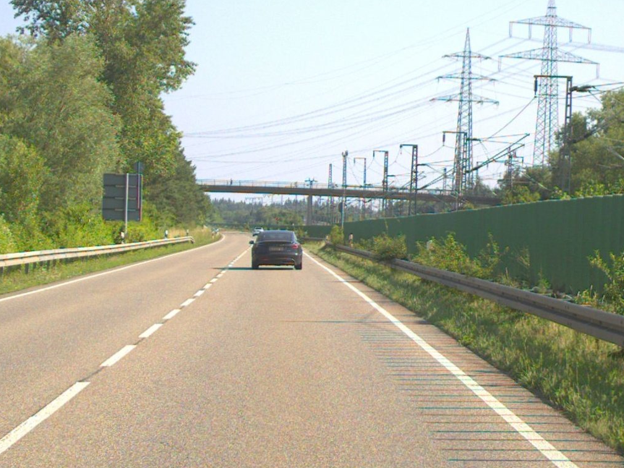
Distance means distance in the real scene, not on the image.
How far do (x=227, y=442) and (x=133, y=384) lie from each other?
17.8 feet

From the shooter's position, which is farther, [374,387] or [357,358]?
[357,358]

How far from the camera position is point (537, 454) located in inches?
559

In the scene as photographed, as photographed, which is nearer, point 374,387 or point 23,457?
point 23,457

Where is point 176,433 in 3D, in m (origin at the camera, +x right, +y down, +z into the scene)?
(-0.99, 1.44, 15.42)

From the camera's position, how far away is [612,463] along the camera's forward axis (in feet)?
45.3

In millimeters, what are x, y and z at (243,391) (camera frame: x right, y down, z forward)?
(-627, 1437, 19434)

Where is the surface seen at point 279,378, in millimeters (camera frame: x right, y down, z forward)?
(-329, 1434, 21194)

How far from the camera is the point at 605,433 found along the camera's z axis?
15.8m

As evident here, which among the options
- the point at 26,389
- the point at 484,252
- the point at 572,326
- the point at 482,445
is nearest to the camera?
the point at 482,445

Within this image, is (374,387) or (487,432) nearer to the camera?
(487,432)

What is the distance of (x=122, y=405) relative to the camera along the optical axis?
58.0 feet

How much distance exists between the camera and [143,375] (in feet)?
69.4

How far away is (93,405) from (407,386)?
376 centimetres

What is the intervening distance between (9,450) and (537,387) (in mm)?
7508

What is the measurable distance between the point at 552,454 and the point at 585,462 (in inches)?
26.4

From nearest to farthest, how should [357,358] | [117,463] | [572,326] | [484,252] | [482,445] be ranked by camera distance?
[117,463] < [482,445] < [357,358] < [572,326] < [484,252]

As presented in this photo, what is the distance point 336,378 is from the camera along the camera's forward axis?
21.2m

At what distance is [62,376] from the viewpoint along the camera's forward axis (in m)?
21.0

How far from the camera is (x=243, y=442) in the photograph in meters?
14.8

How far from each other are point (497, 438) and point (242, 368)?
24.6ft

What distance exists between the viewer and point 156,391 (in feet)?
63.6

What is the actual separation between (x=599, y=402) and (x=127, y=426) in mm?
4025
